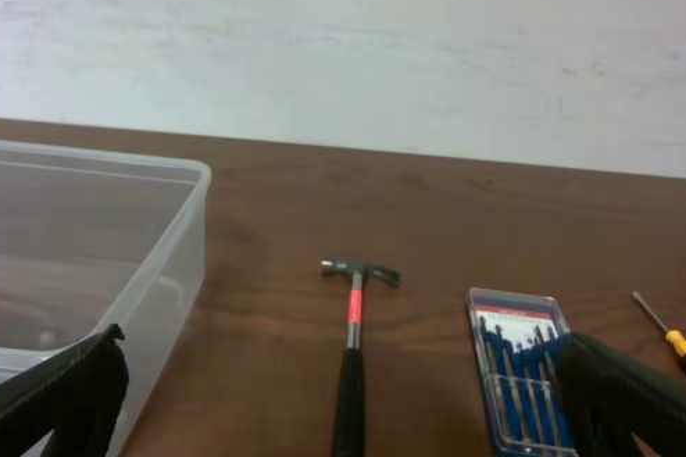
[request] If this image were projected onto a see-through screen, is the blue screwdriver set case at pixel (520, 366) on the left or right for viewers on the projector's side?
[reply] right
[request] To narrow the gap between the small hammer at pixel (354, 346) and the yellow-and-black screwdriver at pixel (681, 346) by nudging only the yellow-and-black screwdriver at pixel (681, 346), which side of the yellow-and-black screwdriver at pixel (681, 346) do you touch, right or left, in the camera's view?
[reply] right
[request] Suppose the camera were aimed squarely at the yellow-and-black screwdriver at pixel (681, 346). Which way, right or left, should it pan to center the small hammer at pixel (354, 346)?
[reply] left
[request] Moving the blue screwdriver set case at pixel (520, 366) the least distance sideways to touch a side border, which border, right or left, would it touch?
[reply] right
